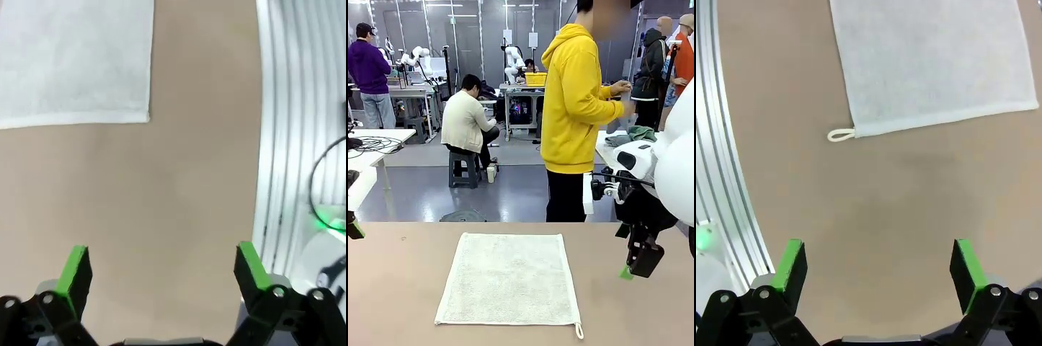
Judging by eye, the towel seen at (72, 62) is 389 mm from the camera.
The picture puts the point at (49, 201) at a depth of 424 mm.
The camera's distance to the point at (9, 276) is greater than its distance to the point at (167, 154) by 79 mm.
The distance from the camera to the point at (323, 205) is 485 mm.
